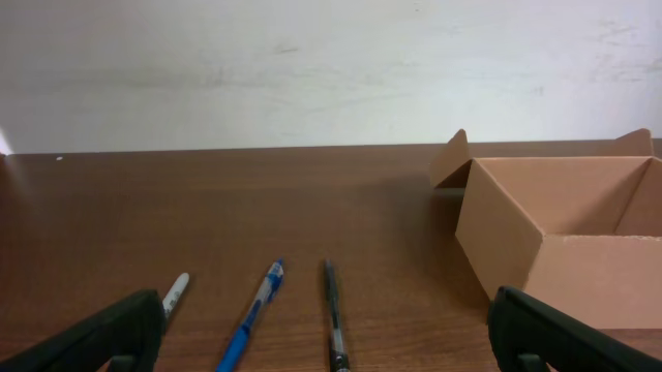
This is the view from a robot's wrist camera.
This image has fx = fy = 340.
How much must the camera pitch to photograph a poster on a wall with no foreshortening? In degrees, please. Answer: 30°.
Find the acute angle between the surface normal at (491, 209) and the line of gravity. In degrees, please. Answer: 89°.
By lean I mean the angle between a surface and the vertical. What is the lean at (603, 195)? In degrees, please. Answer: 1°.
